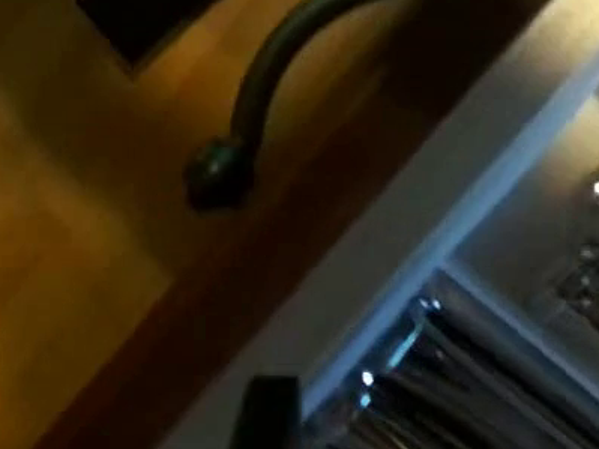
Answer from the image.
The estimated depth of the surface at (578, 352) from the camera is 12.2 inches.
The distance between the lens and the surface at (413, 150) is 10.1 inches.
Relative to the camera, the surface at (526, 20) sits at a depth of 9.9 inches.
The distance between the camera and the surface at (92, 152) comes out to 42.9 inches.
